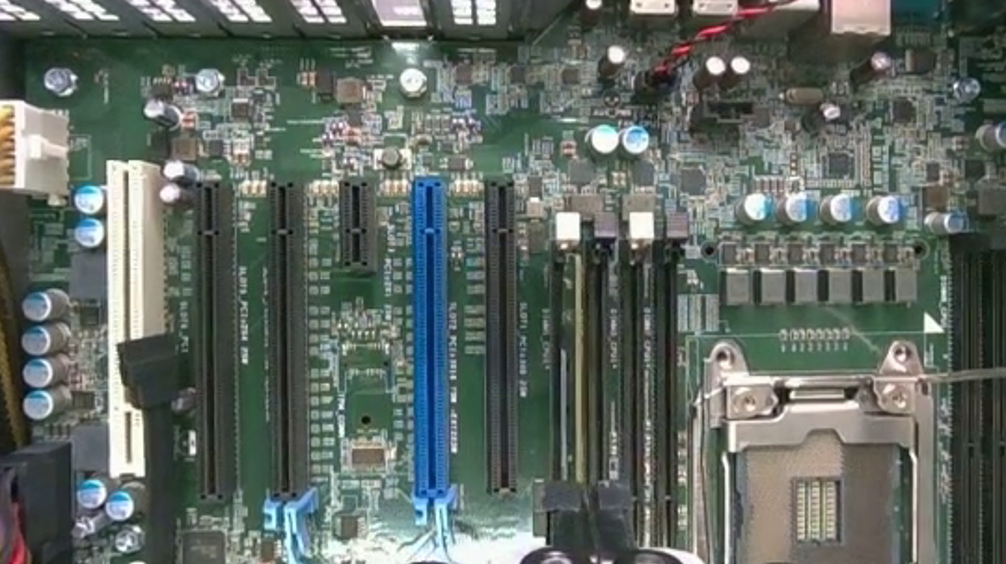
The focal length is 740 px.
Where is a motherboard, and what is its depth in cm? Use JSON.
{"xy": [453, 278], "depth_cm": 21.6}
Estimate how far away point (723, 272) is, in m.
0.217
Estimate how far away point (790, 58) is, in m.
0.222
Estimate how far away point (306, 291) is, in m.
0.212
